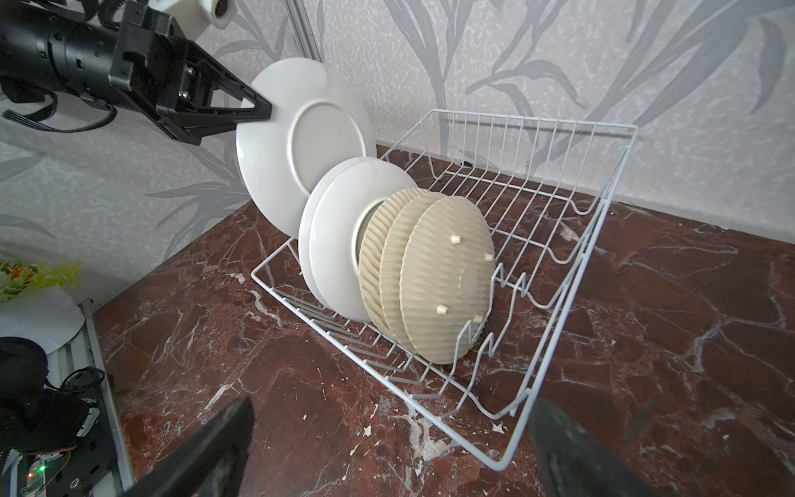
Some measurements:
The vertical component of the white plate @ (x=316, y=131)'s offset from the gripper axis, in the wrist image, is 5.8 cm up.
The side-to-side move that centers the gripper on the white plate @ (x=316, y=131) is 8.6 cm to the left.
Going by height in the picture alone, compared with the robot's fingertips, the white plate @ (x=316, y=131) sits higher.
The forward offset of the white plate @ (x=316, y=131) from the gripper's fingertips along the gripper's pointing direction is 27.9 cm.
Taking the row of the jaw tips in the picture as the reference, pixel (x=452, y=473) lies below it.
